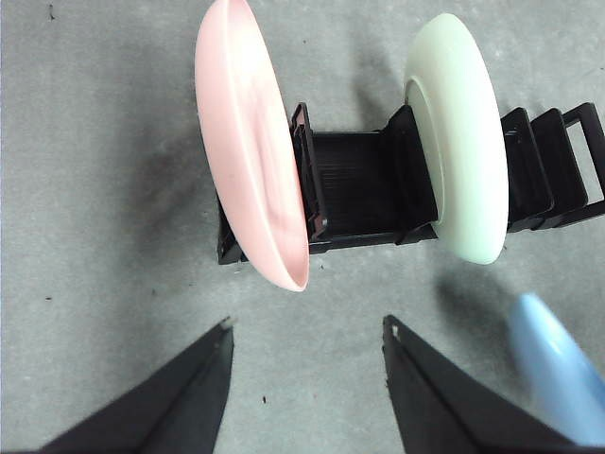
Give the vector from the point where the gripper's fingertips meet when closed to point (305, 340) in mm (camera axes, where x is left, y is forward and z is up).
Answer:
(4, 249, -68)

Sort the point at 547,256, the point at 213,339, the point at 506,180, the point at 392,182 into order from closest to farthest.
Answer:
the point at 213,339 → the point at 506,180 → the point at 392,182 → the point at 547,256

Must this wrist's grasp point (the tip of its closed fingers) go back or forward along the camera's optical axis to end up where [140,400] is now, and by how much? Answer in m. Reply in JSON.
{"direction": "back", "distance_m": 0.042}

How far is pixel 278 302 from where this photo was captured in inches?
14.71

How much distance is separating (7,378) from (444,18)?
395 millimetres

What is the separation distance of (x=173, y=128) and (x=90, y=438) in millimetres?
349

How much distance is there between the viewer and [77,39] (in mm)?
380

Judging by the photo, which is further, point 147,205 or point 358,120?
point 358,120

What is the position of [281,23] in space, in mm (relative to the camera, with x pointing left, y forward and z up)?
(30, 455, 216)

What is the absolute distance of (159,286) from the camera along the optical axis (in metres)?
0.346

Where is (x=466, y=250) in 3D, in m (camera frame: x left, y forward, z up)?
(-0.122, 0.334, -0.018)

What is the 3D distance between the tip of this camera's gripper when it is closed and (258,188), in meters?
0.105

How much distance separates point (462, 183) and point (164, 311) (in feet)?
0.802

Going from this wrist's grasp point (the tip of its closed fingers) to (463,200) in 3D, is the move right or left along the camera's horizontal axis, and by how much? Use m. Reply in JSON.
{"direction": "right", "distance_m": 0.105}

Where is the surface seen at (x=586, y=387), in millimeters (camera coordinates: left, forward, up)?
(-213, 330, -123)

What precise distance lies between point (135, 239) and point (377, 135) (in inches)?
9.68

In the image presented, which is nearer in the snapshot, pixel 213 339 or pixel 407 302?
pixel 213 339

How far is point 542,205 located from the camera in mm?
399

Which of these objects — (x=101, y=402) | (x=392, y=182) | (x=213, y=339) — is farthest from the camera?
(x=392, y=182)

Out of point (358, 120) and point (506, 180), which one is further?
point (358, 120)

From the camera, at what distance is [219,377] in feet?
0.349

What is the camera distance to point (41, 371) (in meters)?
0.306

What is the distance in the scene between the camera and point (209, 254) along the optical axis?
365 mm

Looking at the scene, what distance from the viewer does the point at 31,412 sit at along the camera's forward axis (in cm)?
29.8

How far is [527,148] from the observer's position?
1.358 ft

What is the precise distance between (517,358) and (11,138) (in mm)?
495

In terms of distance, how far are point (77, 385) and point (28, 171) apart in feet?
0.554
